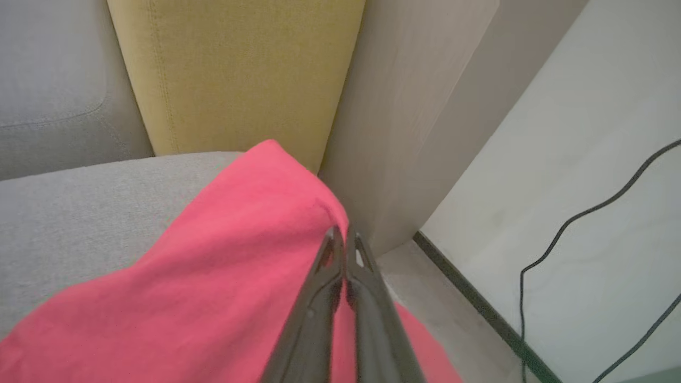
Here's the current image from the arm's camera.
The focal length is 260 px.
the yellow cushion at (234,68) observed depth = 338mm.
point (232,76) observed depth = 344mm.
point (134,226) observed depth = 205mm.
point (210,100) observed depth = 357mm.
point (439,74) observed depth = 371mm.
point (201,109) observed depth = 363mm.
